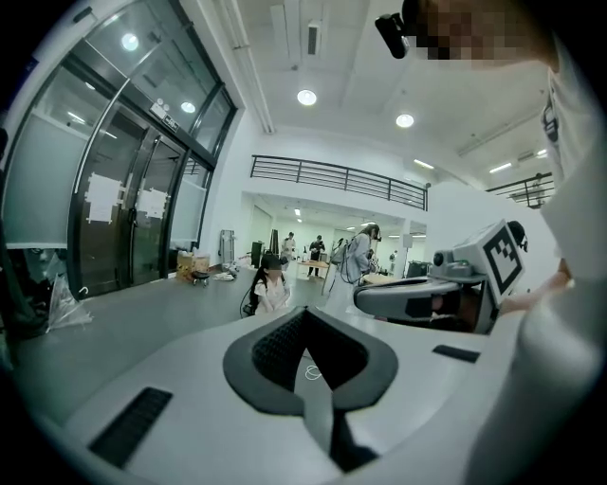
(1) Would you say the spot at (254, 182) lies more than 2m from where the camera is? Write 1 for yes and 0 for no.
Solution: 1
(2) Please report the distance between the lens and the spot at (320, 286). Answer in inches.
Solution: 154in
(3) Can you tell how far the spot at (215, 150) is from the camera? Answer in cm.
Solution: 294cm
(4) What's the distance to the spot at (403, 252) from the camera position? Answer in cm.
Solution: 399cm
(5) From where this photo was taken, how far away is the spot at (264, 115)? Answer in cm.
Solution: 371cm
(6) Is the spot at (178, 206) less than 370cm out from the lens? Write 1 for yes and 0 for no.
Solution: 1
